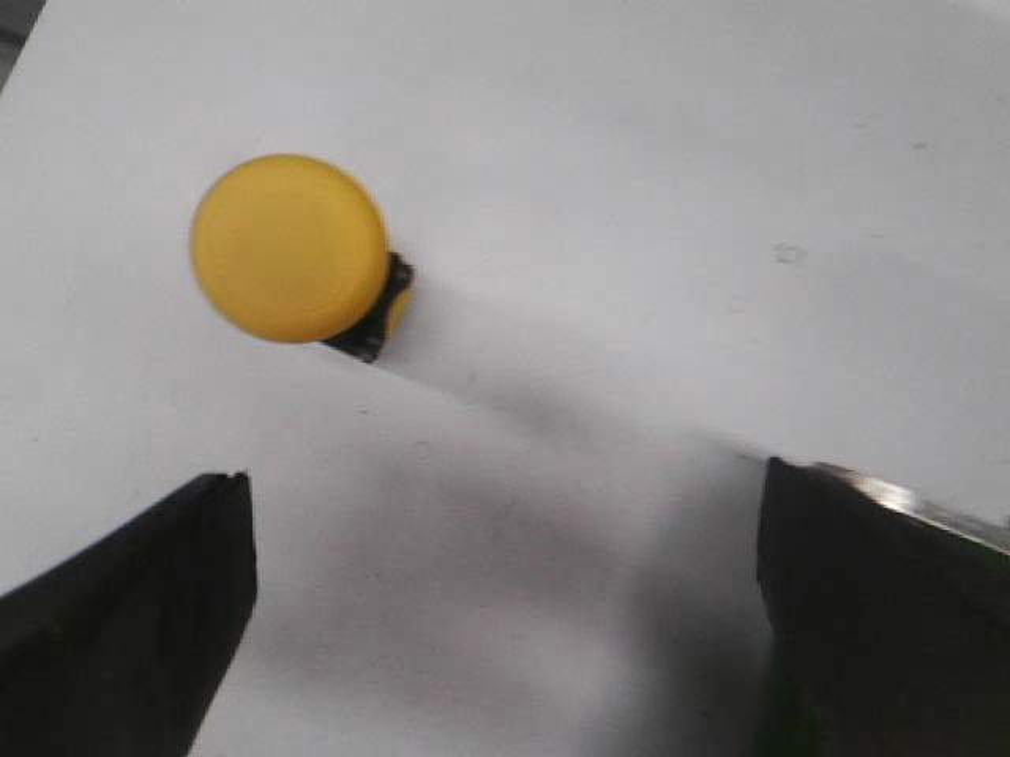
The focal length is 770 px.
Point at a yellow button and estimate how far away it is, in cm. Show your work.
Location: (289, 245)
Opposite edges: (191, 248), (387, 248)
Size in the image = 387 − 191 = 196 px
True size ≈ 3.8 cm
Depth = focal length × true size ÷ size in the image = 770 × 3.8 ÷ 196 = 14.9 cm
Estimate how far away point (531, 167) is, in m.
0.236
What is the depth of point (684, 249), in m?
0.237
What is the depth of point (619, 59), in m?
0.243
